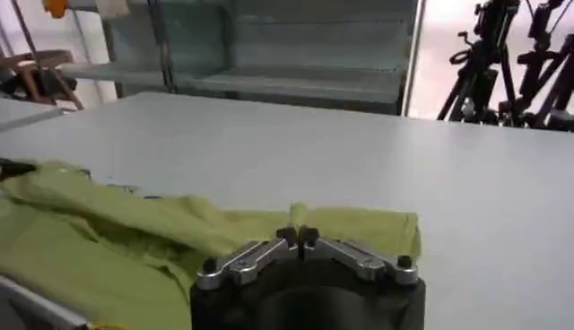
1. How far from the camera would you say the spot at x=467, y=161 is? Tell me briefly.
Approximately 43.8 cm.
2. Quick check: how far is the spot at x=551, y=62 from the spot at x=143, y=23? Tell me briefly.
Just about 199.5 cm.
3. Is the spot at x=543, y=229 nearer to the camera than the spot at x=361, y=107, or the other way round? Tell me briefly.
The spot at x=543, y=229 sits closer.
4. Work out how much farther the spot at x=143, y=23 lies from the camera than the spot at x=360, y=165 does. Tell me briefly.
The spot at x=143, y=23 is 134.3 cm farther back.
